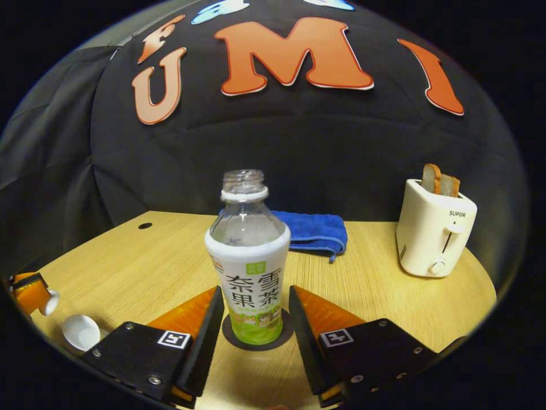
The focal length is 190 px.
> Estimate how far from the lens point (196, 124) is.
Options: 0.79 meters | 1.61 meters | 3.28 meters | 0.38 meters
0.38 meters
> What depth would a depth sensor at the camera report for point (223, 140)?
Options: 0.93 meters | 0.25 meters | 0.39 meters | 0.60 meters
0.39 meters
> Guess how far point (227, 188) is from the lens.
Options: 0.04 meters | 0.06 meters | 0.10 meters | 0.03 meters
0.10 meters
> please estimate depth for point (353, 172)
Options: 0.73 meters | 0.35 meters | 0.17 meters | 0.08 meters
0.35 meters
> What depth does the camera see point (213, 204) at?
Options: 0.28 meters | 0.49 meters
0.49 meters
